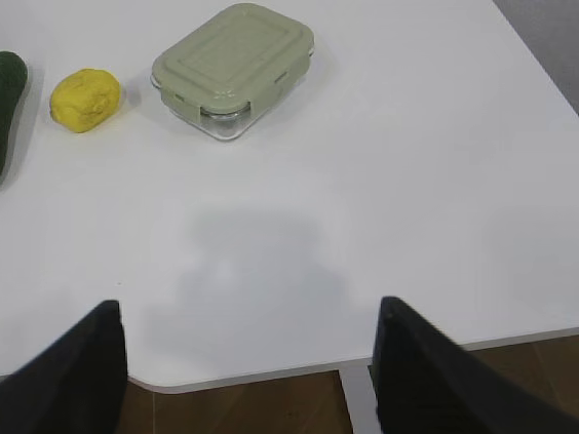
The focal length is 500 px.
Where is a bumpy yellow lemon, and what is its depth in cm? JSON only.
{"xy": [84, 97], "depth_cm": 45.0}
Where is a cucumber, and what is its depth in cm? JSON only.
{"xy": [0, 79], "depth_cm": 47.0}
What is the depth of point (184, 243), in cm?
40.4
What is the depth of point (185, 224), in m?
0.414
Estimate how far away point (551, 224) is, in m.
0.406
